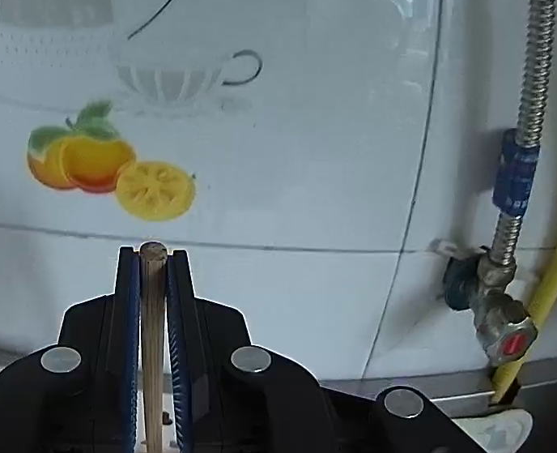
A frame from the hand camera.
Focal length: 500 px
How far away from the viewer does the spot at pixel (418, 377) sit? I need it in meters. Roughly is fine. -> Approx. 0.37m.
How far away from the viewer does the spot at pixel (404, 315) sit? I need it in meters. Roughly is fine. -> Approx. 0.34m.
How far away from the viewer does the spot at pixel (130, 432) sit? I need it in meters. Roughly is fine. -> Approx. 0.07m.
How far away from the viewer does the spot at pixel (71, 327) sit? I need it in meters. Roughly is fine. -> Approx. 0.09m.
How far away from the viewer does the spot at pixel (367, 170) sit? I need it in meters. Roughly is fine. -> Approx. 0.29m.
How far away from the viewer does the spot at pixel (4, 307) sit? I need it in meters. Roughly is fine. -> Approx. 0.31m.
